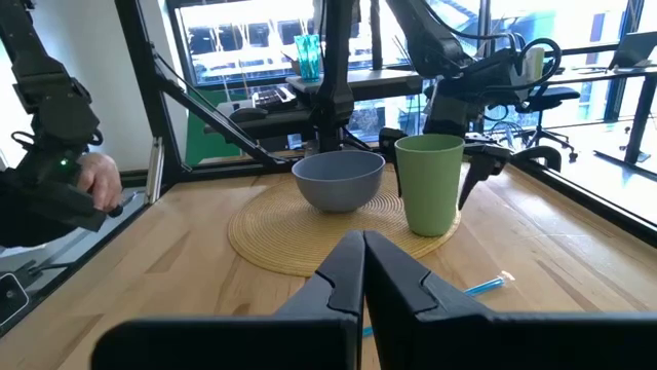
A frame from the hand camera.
Query: Cropping away the half of the image without the green cup, which half would be kept, right or left?
Result: Right.
Query: To slide the green cup to the horizontal centre of the photo, which way should it move, left or right?
Result: Left.
